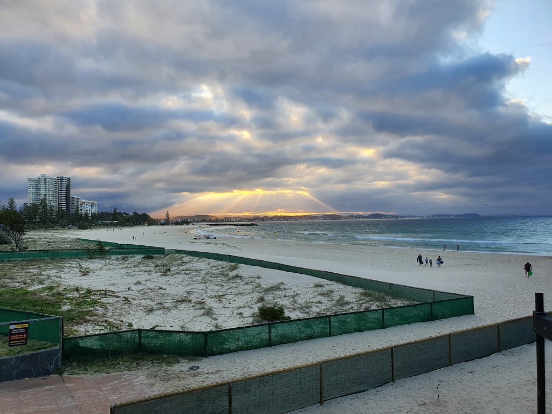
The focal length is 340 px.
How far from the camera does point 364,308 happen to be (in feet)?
67.8

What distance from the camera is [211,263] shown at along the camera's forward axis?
122ft

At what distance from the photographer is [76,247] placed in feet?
194

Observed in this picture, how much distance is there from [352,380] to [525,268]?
32.2 m

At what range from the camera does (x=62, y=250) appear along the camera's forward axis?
147 feet

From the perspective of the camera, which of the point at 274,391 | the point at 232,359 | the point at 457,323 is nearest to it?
the point at 274,391

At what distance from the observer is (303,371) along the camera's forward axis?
9.05m

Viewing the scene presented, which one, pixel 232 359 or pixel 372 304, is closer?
pixel 232 359

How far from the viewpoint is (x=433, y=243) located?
3135 inches

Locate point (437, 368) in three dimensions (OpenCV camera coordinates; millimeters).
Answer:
(5313, 5331, 11195)

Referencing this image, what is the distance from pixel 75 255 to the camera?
4466cm

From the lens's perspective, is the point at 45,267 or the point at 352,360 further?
the point at 45,267

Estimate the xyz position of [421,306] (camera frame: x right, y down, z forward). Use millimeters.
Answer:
(7327, 4997, 17094)

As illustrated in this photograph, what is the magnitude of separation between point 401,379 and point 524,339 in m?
6.60

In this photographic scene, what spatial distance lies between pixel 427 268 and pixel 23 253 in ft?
162

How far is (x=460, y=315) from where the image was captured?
1827 centimetres

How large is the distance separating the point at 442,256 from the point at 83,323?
165 feet

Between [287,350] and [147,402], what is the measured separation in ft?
24.0

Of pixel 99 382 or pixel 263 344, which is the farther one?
pixel 263 344

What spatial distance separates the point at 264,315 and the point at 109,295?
12.8 m

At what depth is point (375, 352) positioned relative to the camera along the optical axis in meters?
10.1

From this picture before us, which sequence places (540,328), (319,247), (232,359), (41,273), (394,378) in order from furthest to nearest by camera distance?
(319,247) > (41,273) > (232,359) > (394,378) > (540,328)

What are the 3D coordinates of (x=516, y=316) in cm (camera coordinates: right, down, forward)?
(1328, 605, 1877)
